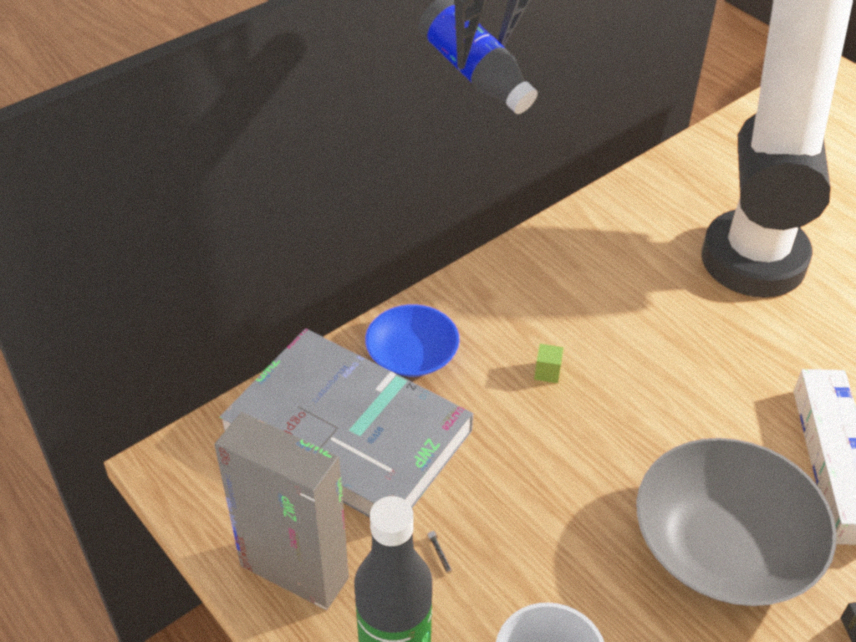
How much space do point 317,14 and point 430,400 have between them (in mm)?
439

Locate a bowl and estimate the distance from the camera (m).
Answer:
(736,522), 1.059 m

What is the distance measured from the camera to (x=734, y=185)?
1395 mm

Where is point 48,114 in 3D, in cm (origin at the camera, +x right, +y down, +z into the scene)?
(-36.1, -19.6, 107.8)

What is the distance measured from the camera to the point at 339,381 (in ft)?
3.733

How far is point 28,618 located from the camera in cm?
176.6

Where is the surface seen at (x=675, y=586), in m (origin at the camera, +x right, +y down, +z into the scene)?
(0.222, 0.238, 1.017)

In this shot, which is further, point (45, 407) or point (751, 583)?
point (45, 407)

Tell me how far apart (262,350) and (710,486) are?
661 millimetres

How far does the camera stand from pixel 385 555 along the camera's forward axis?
807 mm

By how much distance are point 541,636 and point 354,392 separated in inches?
12.71

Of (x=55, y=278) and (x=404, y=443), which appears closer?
(x=404, y=443)

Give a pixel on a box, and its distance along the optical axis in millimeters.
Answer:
(831, 442), 1084 millimeters

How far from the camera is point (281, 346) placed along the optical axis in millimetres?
1528

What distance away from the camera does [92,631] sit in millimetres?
1752

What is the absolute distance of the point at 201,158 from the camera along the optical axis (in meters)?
1.236

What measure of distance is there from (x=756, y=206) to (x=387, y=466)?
472 mm

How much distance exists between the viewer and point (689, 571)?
1019 mm

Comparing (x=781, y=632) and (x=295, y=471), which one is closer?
(x=295, y=471)
